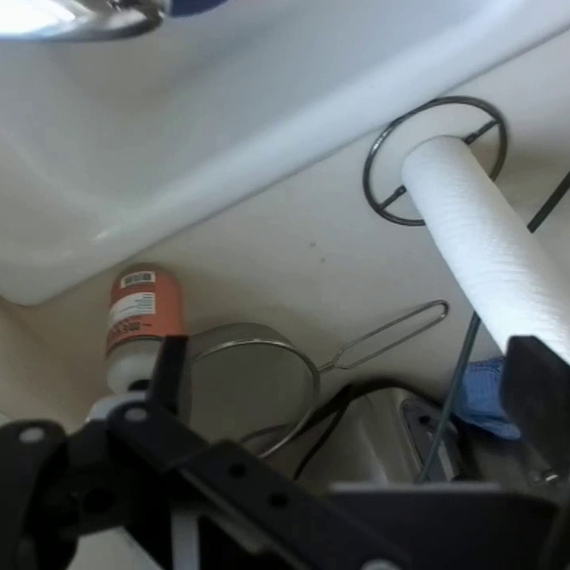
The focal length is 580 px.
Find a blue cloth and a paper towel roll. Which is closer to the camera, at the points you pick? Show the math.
Blue cloth: pixel (479, 406), depth ≈ 70.9 cm
Paper towel roll: pixel (514, 286), depth ≈ 36.5 cm
Compare the depths: 36.5 < 70.9
Closer: paper towel roll
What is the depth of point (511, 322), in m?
0.358
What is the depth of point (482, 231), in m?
0.397
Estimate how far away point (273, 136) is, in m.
0.468
